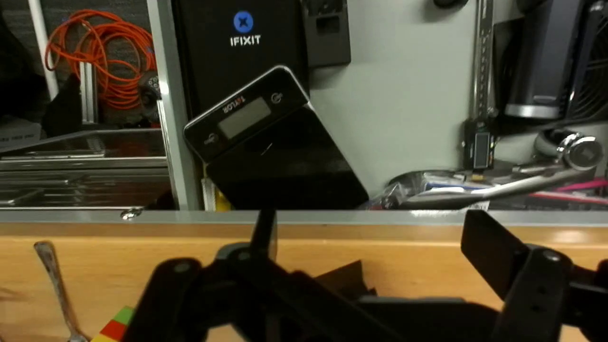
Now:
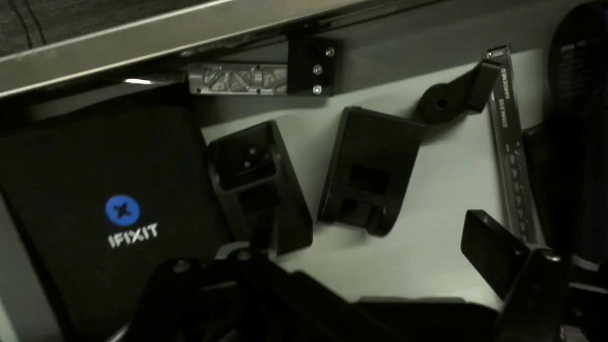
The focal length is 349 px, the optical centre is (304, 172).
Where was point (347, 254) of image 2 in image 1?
[368, 89]
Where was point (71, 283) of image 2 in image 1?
[201, 64]
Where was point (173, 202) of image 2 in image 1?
[274, 22]
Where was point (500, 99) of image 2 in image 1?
out of view
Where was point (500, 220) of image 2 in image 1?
[469, 83]
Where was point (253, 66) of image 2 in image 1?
out of view
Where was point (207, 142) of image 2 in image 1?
out of view
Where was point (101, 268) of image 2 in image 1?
[221, 57]
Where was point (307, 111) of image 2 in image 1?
out of view
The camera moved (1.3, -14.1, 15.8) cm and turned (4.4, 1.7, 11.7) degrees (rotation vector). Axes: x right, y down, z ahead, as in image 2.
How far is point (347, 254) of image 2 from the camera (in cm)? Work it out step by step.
Same point in image 1: (368, 89)
Lens distortion: small
With the camera's turn undone = (368, 89) rotated by (-4.4, -1.7, -11.7) degrees = (341, 107)
Shift in y = 107 − 254 = -147 px
Pixels from centre = 107 − 172 = -65 px
Depth = (focal length × move down − pixels from centre × move ahead) ÷ shift = (349 × (-14.1) − (-65) × 15.8) ÷ (-147) = (-4920.9 − (-1027)) ÷ (-147) = -3893.9 ÷ (-147) = 26.5 cm
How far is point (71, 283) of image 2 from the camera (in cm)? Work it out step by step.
Same point in image 1: (201, 64)
Lens distortion: small
With the camera's turn undone = (201, 64) rotated by (-4.4, -1.7, -11.7) degrees = (175, 115)
Shift in y = 115 − 283 = -168 px
Pixels from centre = 115 − 172 = -57 px
Depth = (focal length × move down − pixels from centre × move ahead) ÷ shift = (349 × (-14.1) − (-57) × 15.8) ÷ (-168) = (-4920.9 − (-900.6)) ÷ (-168) = -4020.3 ÷ (-168) = 23.9 cm
